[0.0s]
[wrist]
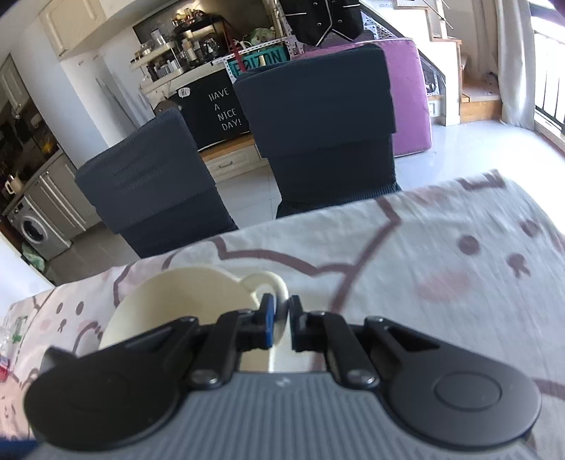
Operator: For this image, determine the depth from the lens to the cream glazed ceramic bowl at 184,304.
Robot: 18.6 centimetres.
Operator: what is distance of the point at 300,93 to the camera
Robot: 60.4 centimetres.
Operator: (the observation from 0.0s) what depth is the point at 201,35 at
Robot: 131.1 centimetres.
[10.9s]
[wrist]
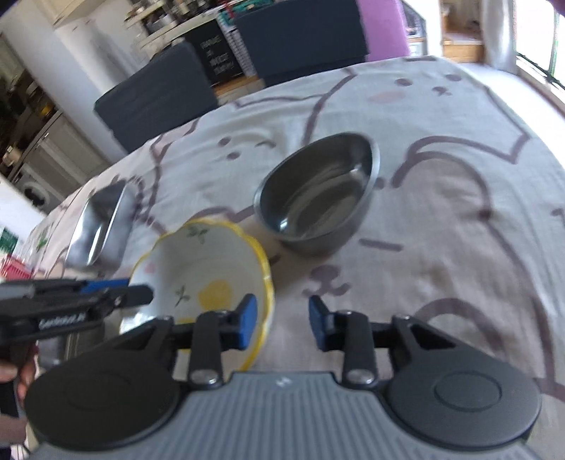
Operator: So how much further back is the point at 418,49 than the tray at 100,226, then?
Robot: 111.3 centimetres.
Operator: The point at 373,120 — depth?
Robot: 27.6 centimetres.
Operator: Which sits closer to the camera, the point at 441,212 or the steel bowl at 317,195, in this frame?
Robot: The point at 441,212.
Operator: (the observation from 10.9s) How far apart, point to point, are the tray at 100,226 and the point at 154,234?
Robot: 14.0 centimetres.
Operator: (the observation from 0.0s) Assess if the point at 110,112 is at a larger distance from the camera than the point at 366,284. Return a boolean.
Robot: True
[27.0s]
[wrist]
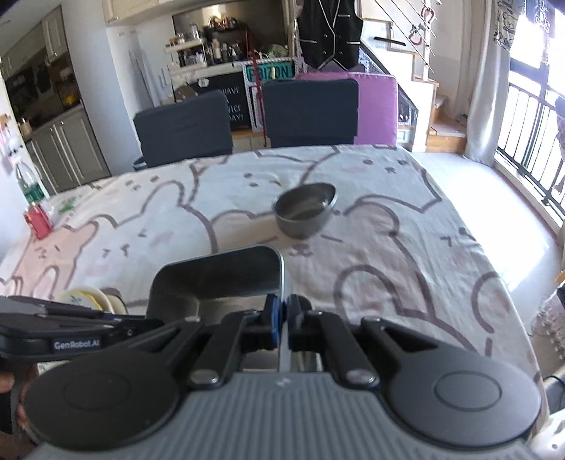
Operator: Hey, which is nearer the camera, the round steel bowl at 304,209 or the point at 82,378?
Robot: The point at 82,378.
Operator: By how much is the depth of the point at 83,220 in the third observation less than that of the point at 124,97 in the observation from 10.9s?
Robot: 10.6 centimetres.
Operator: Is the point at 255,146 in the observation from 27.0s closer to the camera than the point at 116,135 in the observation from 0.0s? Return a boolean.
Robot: False
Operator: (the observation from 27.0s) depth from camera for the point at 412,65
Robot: 159.2 centimetres.
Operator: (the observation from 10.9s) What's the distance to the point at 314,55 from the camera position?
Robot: 68.0 centimetres.
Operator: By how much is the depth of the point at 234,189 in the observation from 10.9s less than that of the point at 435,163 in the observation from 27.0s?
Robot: 172.1 centimetres.
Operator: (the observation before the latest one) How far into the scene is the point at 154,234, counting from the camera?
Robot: 30.1 centimetres.
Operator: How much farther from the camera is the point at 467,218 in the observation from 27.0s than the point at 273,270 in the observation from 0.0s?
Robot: 122.7 centimetres.
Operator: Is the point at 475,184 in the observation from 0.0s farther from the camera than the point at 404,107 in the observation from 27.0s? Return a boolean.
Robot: False
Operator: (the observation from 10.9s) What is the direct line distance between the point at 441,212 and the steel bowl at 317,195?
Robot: 11.4 centimetres.
